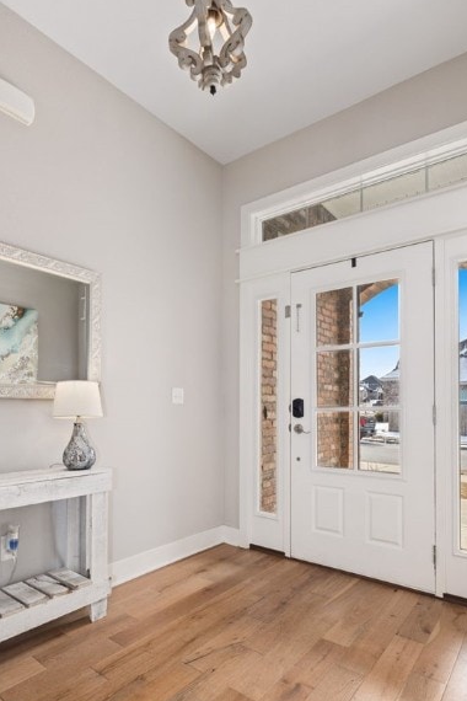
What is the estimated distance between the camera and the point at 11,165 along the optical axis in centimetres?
237

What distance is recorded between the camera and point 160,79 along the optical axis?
296 cm

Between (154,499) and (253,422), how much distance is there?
39.2 inches

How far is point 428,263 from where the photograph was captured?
9.14ft

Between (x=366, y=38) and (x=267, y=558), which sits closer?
(x=366, y=38)

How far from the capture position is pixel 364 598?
255cm

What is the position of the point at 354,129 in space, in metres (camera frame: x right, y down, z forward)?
(0.84, -1.54, 3.22)

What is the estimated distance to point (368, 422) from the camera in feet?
9.70

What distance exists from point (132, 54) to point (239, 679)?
3.38 meters

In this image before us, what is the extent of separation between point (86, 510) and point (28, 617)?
1.77 ft

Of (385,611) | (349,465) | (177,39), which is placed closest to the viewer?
(177,39)

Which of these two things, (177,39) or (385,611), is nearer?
(177,39)

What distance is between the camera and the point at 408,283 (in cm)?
286

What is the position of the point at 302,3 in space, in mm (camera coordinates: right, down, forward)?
(363, -1834, 2467)

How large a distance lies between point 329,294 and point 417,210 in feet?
2.46

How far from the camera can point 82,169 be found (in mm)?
2750

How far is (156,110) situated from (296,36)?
1.09 meters

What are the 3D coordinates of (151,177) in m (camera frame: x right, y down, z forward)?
(-0.60, -1.25, 3.25)

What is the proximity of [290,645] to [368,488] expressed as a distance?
1.17 metres

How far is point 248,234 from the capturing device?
3.69 m

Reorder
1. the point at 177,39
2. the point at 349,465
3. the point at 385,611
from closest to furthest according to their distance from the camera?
the point at 177,39 < the point at 385,611 < the point at 349,465

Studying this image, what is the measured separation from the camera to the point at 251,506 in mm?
3465
